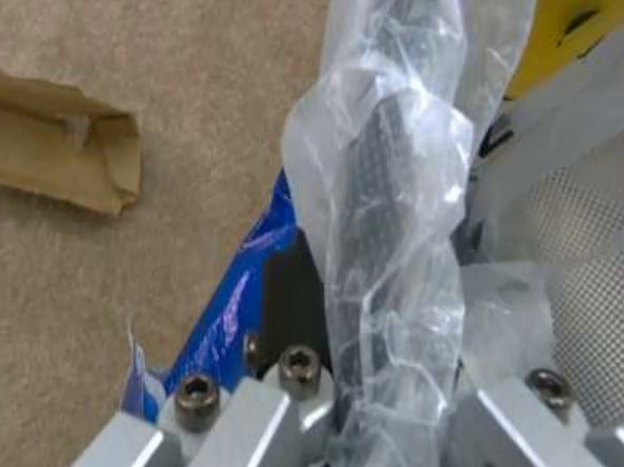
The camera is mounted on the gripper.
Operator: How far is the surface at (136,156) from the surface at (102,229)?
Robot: 5 cm
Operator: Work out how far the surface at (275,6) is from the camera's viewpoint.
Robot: 51 cm
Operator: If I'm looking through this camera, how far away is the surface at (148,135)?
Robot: 43 cm
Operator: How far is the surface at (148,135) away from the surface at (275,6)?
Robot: 16 cm
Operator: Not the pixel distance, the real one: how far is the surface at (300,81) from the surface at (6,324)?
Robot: 29 cm
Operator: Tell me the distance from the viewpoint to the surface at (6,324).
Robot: 36 cm
